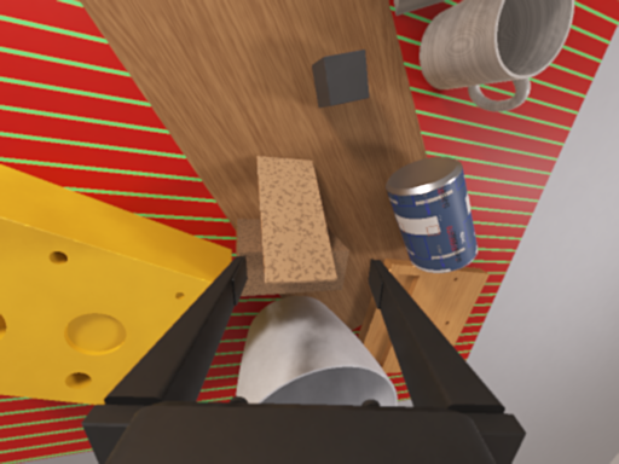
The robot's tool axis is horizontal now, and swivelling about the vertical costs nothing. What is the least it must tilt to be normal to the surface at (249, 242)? 0°
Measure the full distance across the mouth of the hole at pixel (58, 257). 10 mm
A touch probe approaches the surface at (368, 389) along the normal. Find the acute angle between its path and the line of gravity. 83°
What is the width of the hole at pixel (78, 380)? 18 mm
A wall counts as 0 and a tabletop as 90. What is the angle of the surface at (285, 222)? 37°
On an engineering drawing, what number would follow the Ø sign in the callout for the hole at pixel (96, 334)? 40 mm
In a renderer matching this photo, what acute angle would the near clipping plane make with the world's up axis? 63°
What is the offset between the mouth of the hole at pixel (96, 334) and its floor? 4 mm
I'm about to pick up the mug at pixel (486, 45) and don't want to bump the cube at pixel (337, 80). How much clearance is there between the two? 76 mm
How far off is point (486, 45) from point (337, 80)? 112 mm
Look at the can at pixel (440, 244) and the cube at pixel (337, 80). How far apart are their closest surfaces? 87 mm
